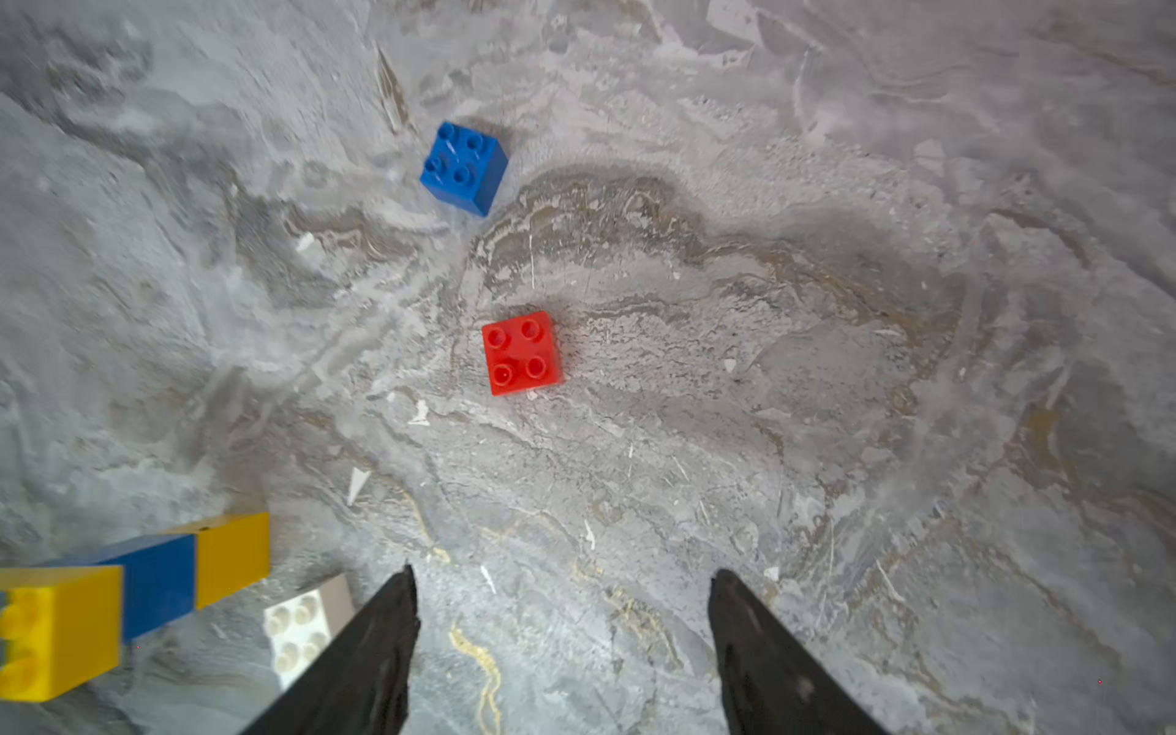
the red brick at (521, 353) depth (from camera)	19.2 centimeters
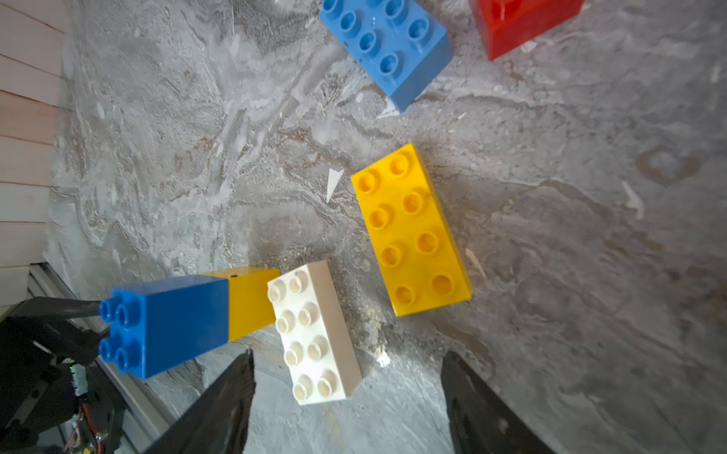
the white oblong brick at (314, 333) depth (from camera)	13.0 centimeters
